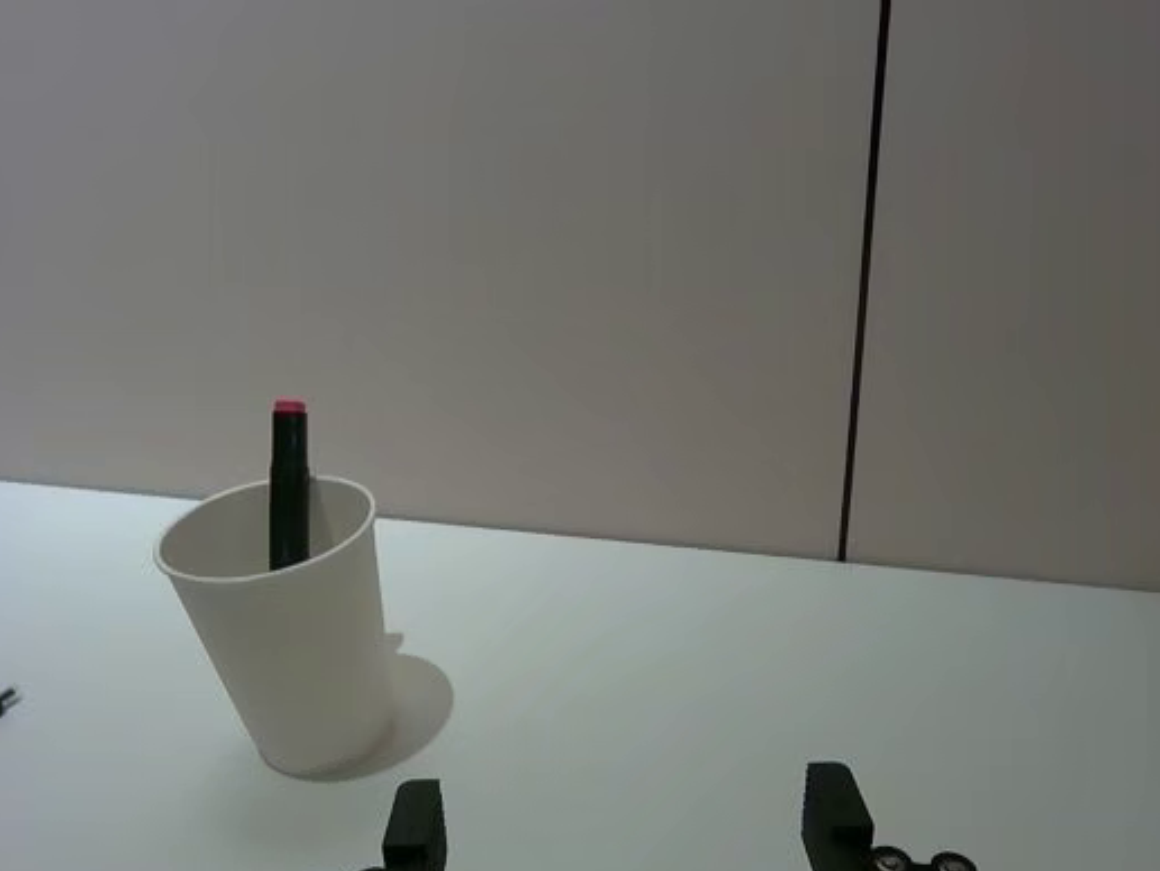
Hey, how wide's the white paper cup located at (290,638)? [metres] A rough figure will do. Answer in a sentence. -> The real width of the white paper cup located at (290,638) is roughly 0.07 metres.
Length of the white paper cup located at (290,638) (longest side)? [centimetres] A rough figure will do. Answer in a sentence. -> At full length, the white paper cup located at (290,638) measures close to 13 centimetres.
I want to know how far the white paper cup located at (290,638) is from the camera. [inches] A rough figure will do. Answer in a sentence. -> The white paper cup located at (290,638) sits 14 inches from the camera.
